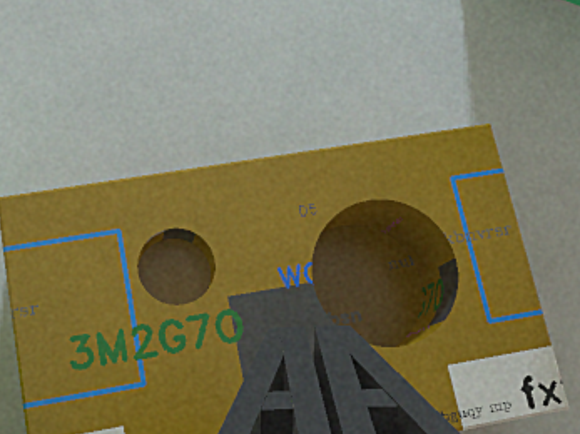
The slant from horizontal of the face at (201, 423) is 0 deg.
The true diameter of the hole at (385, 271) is 2.4cm.
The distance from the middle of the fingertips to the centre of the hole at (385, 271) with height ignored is 3.1cm.
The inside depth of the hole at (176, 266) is 0.8cm.
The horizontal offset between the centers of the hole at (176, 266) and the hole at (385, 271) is 3.4cm.
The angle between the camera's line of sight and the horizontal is 73 deg.
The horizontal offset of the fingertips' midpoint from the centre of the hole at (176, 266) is 2.2cm.
